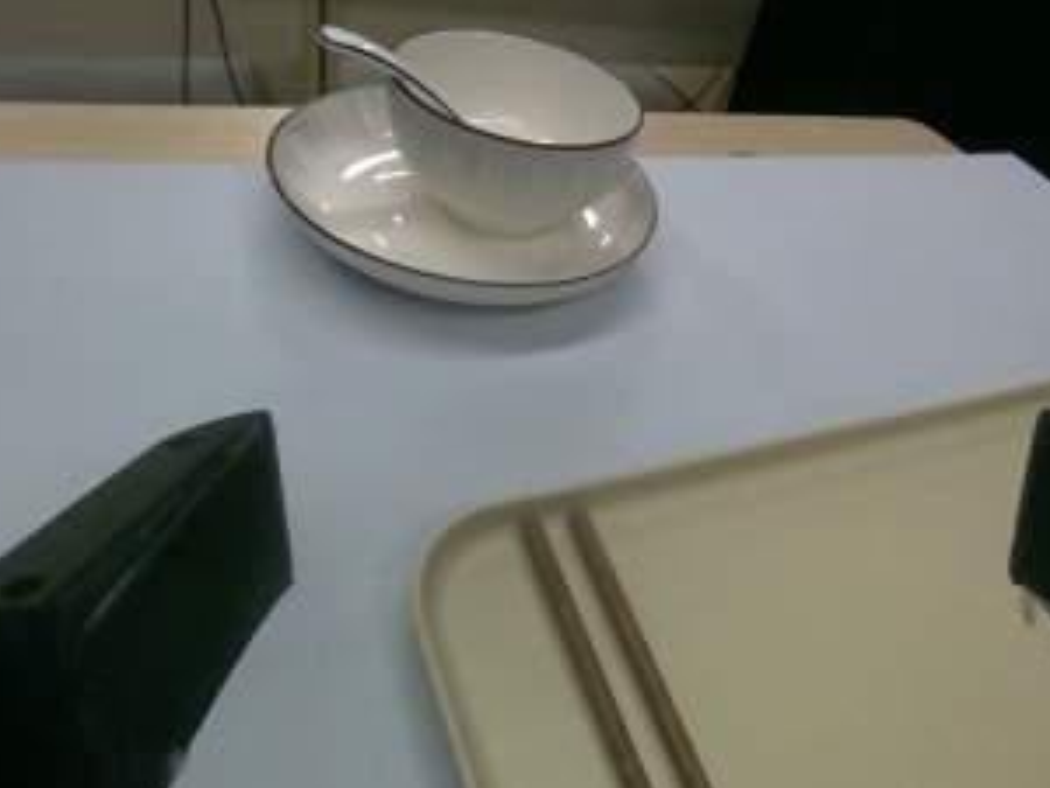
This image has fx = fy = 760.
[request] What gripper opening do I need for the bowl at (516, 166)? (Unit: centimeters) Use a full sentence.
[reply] To grasp the bowl at (516, 166), the gripper must open about 10 cm.
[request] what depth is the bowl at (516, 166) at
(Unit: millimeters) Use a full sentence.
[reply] The bowl at (516, 166) sits 308 mm from the camera.
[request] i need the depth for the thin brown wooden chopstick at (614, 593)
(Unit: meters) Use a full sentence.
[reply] Seen from the camera, the thin brown wooden chopstick at (614, 593) lies at a depth of 0.24 m.
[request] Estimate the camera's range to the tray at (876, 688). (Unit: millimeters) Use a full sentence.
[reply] In camera coordinates, the tray at (876, 688) has a depth of 242 mm.
